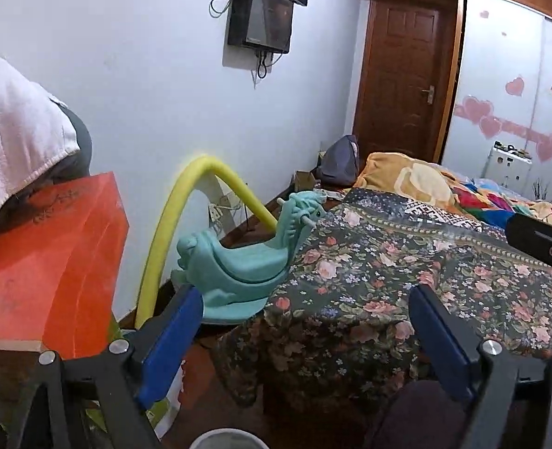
Query: From where the camera is, is pixel (246,32) the more distant one compared to pixel (221,447)?
A: Yes
B: No
Result: A
Query: Which sits further from the lens, pixel (209,210) or pixel (492,130)?
A: pixel (209,210)
B: pixel (492,130)
Result: B
Query: Depth estimate for pixel (74,260), please.
A: 0.2 m
B: 0.1 m
Result: A
Query: How far from the camera would you say pixel (532,96) is?
A: 1.0 m
B: 2.3 m
C: 1.5 m
Result: C
Query: Pixel (481,3) — depth?
A: 2.4 m
B: 1.4 m
C: 4.3 m
D: 0.8 m
Result: B
